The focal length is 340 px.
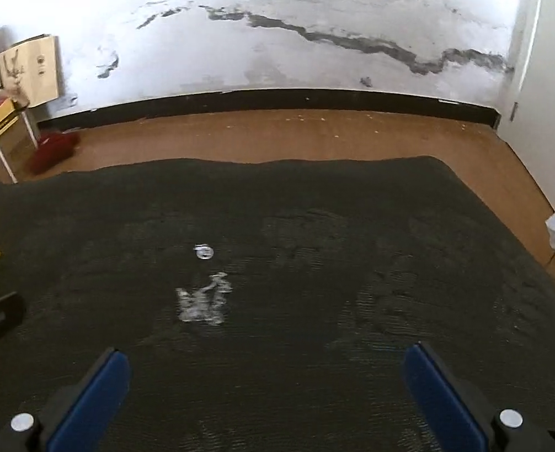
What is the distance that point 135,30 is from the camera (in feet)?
4.070

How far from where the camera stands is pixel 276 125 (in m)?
1.436

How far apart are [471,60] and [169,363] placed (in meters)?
1.750

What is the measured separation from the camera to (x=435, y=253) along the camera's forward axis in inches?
13.15

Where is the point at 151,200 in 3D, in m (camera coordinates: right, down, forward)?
(-0.157, -0.034, 0.402)

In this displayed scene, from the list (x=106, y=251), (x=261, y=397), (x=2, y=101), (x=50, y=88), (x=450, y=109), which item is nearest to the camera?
(x=261, y=397)

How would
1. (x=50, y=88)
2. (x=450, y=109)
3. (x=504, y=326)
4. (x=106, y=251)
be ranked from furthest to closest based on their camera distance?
(x=450, y=109), (x=50, y=88), (x=106, y=251), (x=504, y=326)

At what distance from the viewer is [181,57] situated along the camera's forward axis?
4.458 feet

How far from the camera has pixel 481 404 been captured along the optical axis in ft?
0.224

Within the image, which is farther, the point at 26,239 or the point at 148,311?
the point at 26,239

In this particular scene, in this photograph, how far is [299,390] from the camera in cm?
23.7

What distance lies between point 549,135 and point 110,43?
6.494ft

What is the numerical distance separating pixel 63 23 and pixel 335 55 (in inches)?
50.63

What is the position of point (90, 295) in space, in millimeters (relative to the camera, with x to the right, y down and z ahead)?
(-189, 68, 301)

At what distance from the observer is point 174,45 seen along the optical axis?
1318mm

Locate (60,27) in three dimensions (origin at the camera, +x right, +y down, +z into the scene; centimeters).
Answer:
(-100.4, -96.9, 115.3)

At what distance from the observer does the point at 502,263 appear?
1.056 feet

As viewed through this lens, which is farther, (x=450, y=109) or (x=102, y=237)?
(x=450, y=109)

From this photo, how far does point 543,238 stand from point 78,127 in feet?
7.181

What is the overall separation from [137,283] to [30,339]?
0.439ft

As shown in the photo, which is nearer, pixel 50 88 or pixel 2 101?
pixel 2 101

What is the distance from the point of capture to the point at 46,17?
1.096 metres

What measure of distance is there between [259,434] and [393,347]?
0.131 m
